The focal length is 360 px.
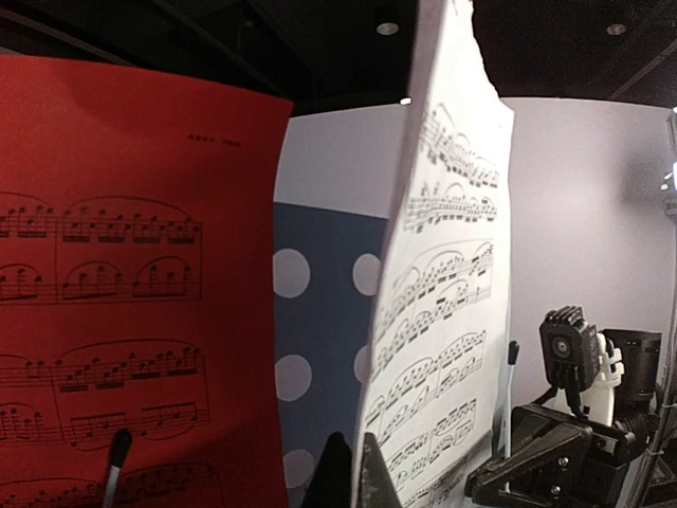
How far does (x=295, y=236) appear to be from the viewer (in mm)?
145

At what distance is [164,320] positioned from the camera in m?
0.105

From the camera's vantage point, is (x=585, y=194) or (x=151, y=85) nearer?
(x=151, y=85)

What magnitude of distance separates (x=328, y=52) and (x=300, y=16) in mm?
436

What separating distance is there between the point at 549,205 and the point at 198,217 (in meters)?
0.575

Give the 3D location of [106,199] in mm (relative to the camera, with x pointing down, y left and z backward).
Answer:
(-20, 73, -90)

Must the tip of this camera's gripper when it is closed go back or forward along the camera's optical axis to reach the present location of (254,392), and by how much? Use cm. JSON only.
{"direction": "forward", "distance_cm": 3.4}

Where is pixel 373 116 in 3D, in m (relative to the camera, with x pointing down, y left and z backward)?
(-0.261, -0.047, -0.592)

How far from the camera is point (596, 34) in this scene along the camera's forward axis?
156.2cm

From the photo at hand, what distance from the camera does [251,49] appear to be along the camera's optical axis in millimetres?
2478

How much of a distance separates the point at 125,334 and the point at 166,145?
6.2 centimetres

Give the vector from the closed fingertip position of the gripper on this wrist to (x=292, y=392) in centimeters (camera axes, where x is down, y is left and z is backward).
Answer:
(-0.1, 2.4, -4.6)

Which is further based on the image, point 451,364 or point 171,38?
point 171,38

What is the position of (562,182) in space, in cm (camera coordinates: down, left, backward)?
(-13.9, -36.3, -51.8)

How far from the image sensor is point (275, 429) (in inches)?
5.20

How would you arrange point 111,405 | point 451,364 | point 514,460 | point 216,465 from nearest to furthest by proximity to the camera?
point 111,405
point 216,465
point 451,364
point 514,460

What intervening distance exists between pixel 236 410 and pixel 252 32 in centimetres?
310.2

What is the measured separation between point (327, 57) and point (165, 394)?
3.076 m

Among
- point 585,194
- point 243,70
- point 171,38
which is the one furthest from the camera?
point 243,70

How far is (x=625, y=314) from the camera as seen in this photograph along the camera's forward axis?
0.488 metres

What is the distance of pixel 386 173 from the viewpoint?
585mm

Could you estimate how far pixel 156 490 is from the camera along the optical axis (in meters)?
0.096

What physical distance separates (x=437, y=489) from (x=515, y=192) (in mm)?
520

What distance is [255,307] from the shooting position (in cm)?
12.9

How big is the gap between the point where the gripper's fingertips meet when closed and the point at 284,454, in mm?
56

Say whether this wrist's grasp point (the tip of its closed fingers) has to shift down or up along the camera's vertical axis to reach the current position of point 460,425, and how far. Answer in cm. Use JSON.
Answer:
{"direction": "down", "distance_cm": 2.3}

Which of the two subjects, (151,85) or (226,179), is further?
(226,179)
